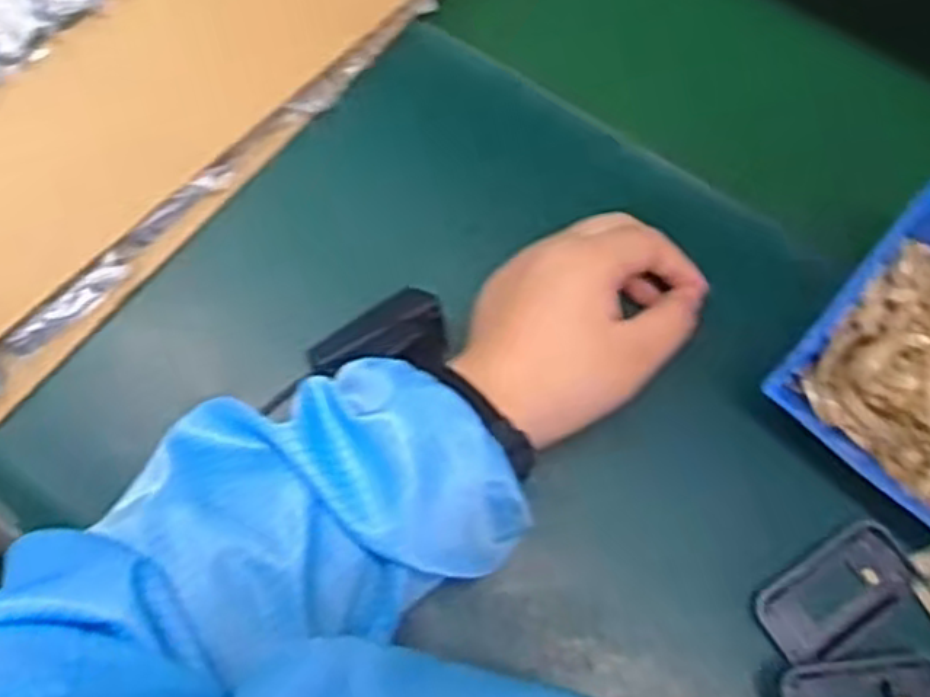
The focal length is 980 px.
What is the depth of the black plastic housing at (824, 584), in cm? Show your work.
Edges: (772, 644), (901, 547)
Physical size ≈ 7.6 cm
Apparent size = sqrt((901 - 772)^2 + (644 - 547)^2) = 161 px
Distance = focal length * physical size / apparent size = 980 * 7.6 / 161 = 46.3 cm
